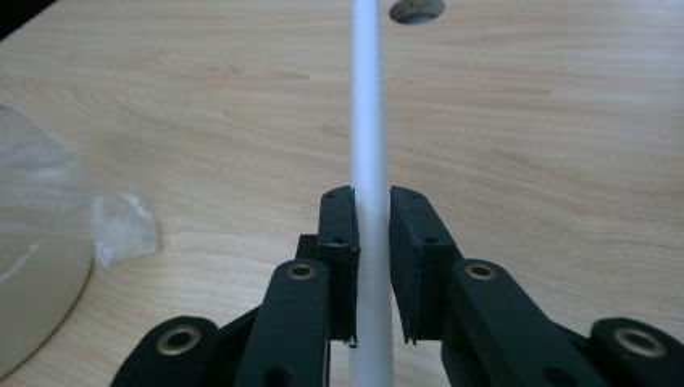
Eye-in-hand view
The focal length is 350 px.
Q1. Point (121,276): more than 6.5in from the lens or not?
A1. yes

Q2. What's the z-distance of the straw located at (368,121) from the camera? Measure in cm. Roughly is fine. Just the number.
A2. 10

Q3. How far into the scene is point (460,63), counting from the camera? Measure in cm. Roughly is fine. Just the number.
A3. 26

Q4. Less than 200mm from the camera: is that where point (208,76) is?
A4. no

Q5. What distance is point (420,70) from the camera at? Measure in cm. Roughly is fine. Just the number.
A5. 26

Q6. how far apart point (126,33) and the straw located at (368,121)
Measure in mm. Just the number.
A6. 435

